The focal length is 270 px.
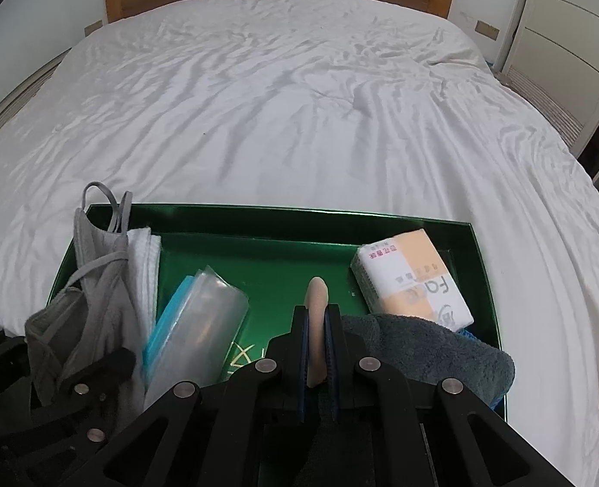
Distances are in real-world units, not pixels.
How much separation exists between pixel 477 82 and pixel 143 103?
0.573m

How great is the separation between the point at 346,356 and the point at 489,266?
0.120 m

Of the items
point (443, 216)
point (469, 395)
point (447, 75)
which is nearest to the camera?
point (469, 395)

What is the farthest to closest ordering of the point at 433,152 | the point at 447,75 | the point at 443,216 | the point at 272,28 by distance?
1. the point at 272,28
2. the point at 447,75
3. the point at 433,152
4. the point at 443,216

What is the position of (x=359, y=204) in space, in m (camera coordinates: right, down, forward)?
(0.038, -0.025, 0.167)

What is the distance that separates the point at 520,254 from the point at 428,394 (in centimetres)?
14.7

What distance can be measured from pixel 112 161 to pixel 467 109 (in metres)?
0.422

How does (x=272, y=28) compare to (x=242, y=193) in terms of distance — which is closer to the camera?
(x=242, y=193)

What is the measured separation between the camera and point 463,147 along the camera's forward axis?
0.216m

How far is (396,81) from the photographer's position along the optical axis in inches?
12.20

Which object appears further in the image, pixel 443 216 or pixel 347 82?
pixel 347 82

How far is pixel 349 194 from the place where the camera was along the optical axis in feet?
0.562

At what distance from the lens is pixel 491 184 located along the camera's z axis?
18.6 centimetres

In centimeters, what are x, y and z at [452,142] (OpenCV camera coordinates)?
(14.6, -9.7, 21.8)

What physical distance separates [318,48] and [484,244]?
45.3 centimetres

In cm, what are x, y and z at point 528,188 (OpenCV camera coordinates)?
(22.1, -5.3, 18.9)

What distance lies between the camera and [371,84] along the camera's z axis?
289mm

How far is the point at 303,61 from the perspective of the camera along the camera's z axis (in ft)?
1.145

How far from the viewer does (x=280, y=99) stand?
25.3 cm

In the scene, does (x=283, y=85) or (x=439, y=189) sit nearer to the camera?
(x=439, y=189)

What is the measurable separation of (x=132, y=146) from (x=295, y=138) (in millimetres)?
167

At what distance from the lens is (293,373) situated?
77mm

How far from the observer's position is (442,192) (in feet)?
0.580
